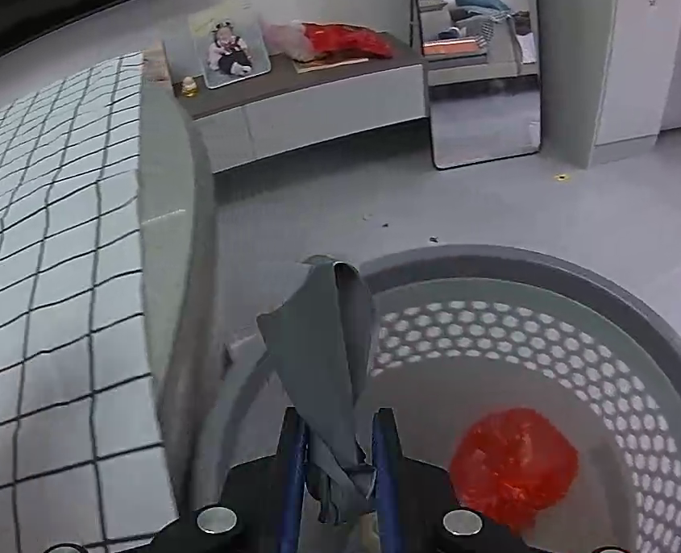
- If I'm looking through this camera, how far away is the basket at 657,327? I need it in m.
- about 0.224 meters
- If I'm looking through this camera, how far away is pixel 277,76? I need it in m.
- about 1.341 meters
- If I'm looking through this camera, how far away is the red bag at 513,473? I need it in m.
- about 0.301 meters
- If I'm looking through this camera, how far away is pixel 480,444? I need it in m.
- about 0.332 meters
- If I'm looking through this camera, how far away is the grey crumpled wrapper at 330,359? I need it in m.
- about 0.112 meters
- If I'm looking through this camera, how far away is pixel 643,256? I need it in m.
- about 1.213 meters
